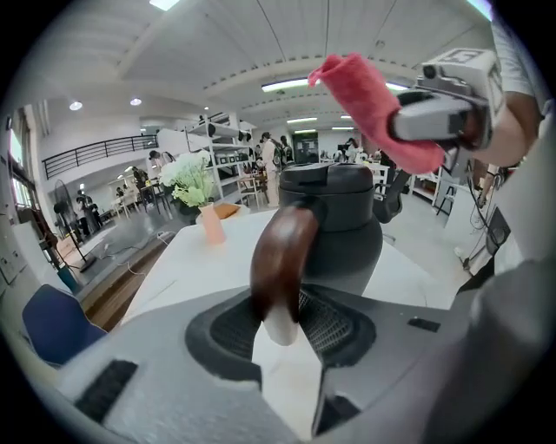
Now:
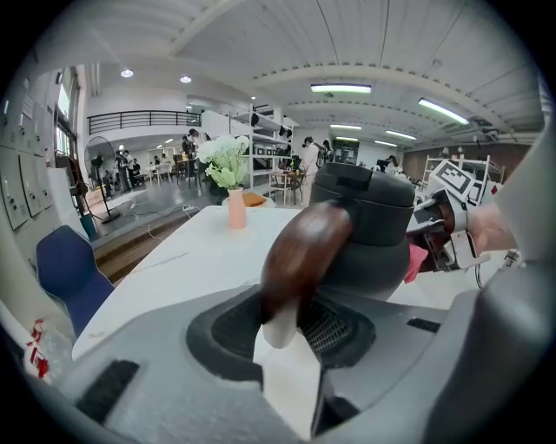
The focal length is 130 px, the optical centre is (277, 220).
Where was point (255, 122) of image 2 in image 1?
[213, 132]
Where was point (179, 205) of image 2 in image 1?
[152, 233]
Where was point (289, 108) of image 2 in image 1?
[244, 112]
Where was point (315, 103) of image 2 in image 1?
[269, 102]
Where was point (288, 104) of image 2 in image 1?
[242, 108]
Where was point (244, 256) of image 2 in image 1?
[231, 268]
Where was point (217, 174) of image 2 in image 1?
[185, 195]
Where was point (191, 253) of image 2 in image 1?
[179, 280]
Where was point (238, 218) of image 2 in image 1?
[216, 233]
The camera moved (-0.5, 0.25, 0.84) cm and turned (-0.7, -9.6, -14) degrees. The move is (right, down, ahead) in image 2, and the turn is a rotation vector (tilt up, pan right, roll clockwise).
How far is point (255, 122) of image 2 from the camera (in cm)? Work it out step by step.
In image 1: (213, 132)
Lens distortion: too large to triangulate
Depth by eye ≈ 210.9 cm
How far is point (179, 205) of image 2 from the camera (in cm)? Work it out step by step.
In image 1: (152, 233)
Lens distortion: too large to triangulate
Depth by eye ≈ 213.8 cm
